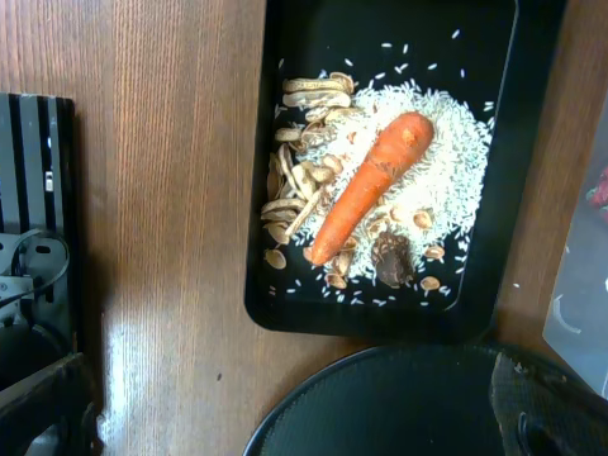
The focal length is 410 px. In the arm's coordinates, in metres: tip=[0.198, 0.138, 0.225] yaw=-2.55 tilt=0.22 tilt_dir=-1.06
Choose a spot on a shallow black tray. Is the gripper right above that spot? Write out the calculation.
Shallow black tray: pixel (322, 32)
Spot straight below the gripper: (290, 202)
Error right in the picture ≈ 0.022 m
Error up in the picture ≈ 0.125 m
Picture right, in the arm's axes = (cos(yaw), sin(yaw)) = (cos(-2.55), sin(-2.55)) = (-0.830, -0.558)
Picture up, in the arm's axes = (-sin(yaw), cos(yaw)) = (0.558, -0.830)
Move = error right × picture right + error up × picture up = 0.022 × (-0.830, -0.558) + 0.125 × (0.558, -0.830) = (0.051, -0.116) m
Goal = tip + move = (0.198, 0.138) + (0.051, -0.116) = (0.249, 0.022) m
Length of the move = √(0.051² + (-0.116)²) = 0.127 m
Lined up (within 0.02 m)? 0.127 ≥ 0.02, so no
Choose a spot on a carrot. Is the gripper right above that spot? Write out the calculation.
Carrot: pixel (400, 146)
Spot straight below the gripper: (290, 202)
Error right in the picture ≈ 0.078 m
Error up in the picture ≈ 0.045 m
Picture right, in the arm's axes = (cos(yaw), sin(yaw)) = (cos(-2.55), sin(-2.55)) = (-0.830, -0.558)
Picture up, in the arm's axes = (-sin(yaw), cos(yaw)) = (0.558, -0.830)
Move = error right × picture right + error up × picture up = 0.078 × (-0.830, -0.558) + 0.045 × (0.558, -0.830) = (-0.040, -0.081) m
Goal = tip + move = (0.198, 0.138) + (-0.040, -0.081) = (0.158, 0.057) m
Length of the move = √((-0.040)² + (-0.081)²) = 0.090 m
Lined up (within 0.02 m)? 0.090 ≥ 0.02, so no
